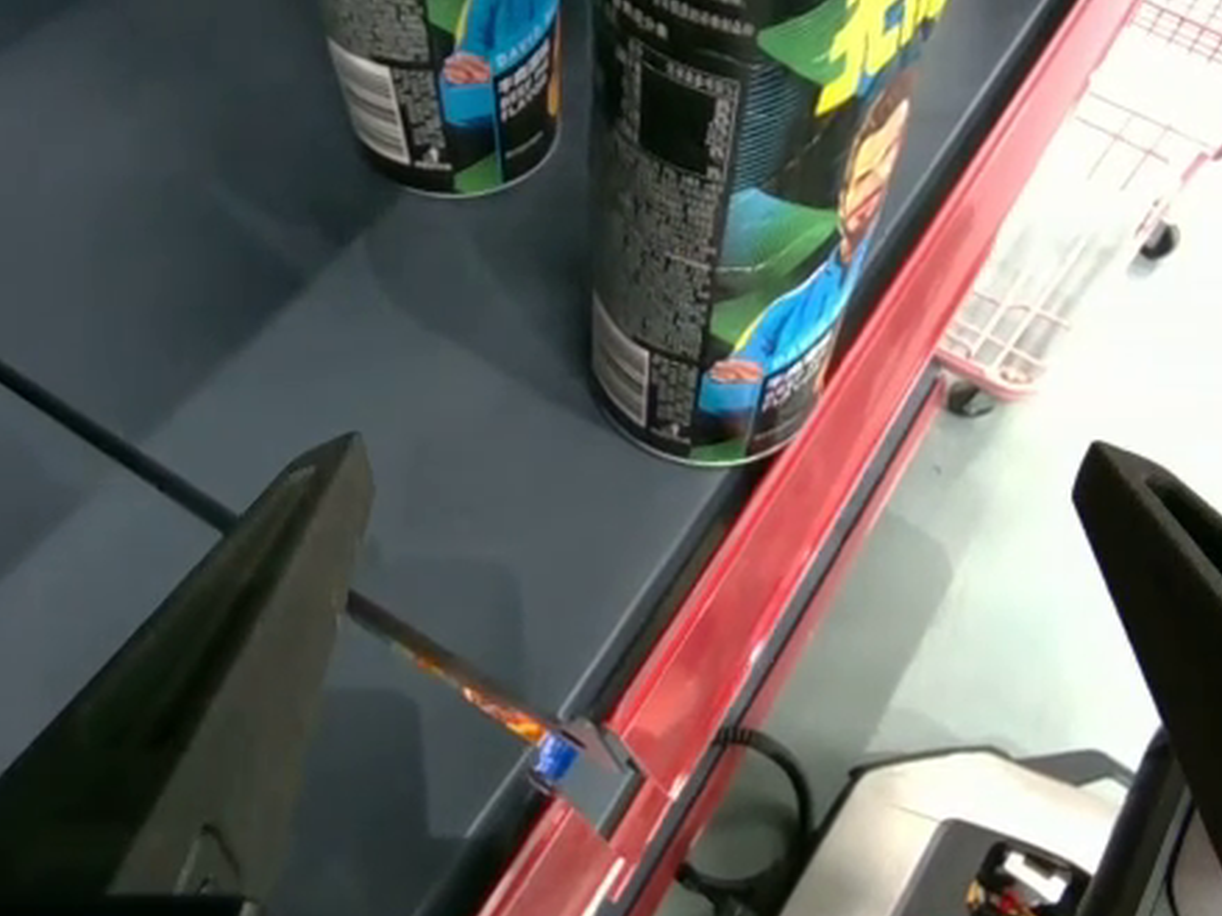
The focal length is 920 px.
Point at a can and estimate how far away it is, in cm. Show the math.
Pixel: (449, 59)
Edge pixels: (343, 94), (558, 94)
Size in pixels = 558 − 343 = 215 px
Actual size ≈ 6.4 cm
Distance = focal length × actual size ÷ size in pixels = 920 × 6.4 ÷ 215 = 27.4 cm
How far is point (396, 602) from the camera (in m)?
0.23
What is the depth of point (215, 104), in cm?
31.1
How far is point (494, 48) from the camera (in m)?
0.26
